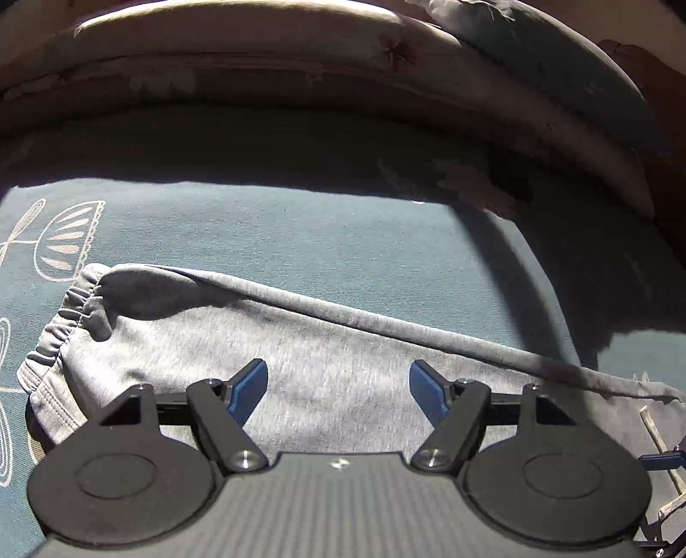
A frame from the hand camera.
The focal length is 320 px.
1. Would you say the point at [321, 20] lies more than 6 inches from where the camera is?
Yes.
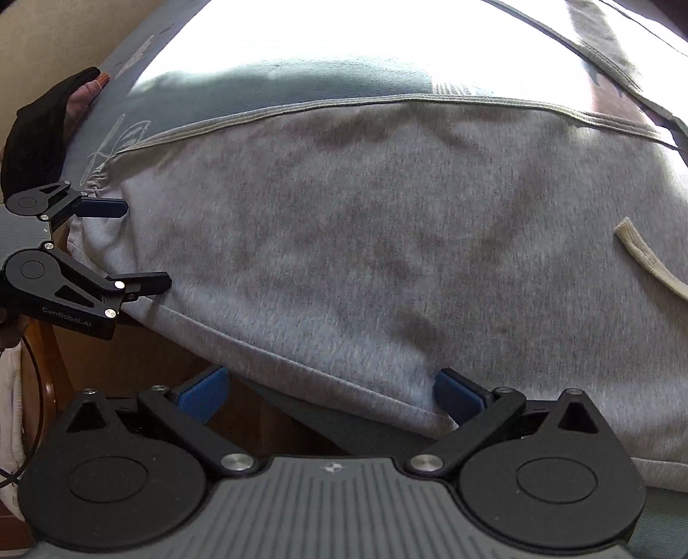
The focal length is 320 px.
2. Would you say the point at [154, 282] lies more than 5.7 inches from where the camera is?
Yes.
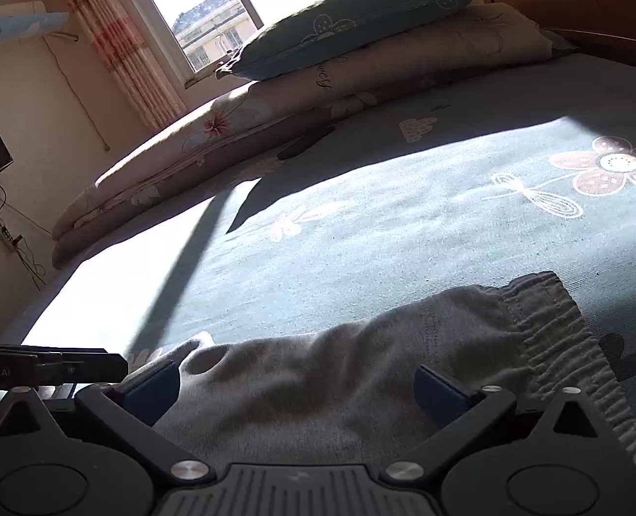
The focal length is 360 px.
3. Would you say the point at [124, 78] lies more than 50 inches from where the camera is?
Yes.
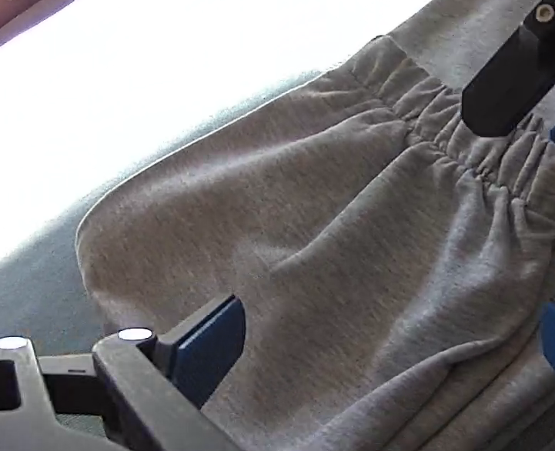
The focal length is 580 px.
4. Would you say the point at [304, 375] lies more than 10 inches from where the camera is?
No.
